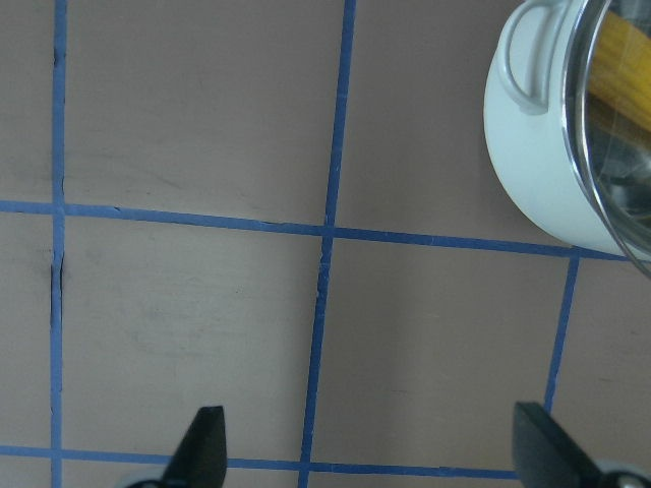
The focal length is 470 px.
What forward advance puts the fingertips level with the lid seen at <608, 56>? 0.192 m
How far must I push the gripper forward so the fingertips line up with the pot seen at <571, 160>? 0.138 m
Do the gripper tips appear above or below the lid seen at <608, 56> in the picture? below
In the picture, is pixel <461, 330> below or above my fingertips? above
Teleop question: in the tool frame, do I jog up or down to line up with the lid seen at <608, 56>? up
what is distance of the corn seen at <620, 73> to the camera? 0.339 m
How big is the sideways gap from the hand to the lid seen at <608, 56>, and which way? 0.188 m to the right
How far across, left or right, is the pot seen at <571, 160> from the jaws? 0.137 m to the right
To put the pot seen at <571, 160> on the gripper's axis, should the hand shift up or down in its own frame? up
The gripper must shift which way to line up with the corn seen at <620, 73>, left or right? right
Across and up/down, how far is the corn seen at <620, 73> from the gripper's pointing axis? 0.200 m to the right, 0.162 m up
